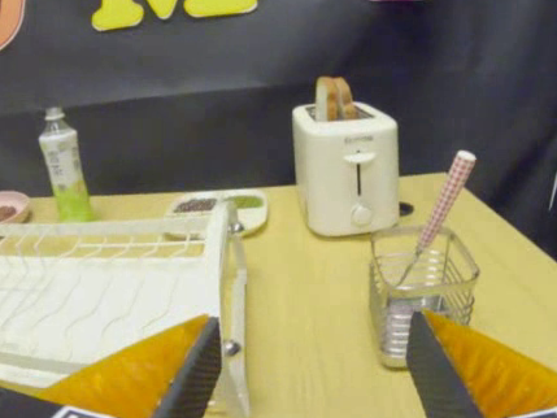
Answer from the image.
**From where this photo was taken, how far away is the white toaster at x=346, y=169?**
19.9 inches

**Judging from the image, how far is the spoon at x=445, y=201 from the white toaster at x=346, y=169?**
9.4 inches

**Looking at this photo, what's the depth of the light wooden table at x=309, y=305?**
16.7 inches

**How far is it from the small bottle at x=64, y=165 over to the light wooden table at x=309, y=305?**
16.8 inches

**Which is at less depth: the spot at pixel x=499, y=239 or the small bottle at x=64, y=165?**
The spot at pixel x=499, y=239

**Is the spoon at x=445, y=201 more remote from the camera than the spot at pixel x=318, y=130?**
Nope

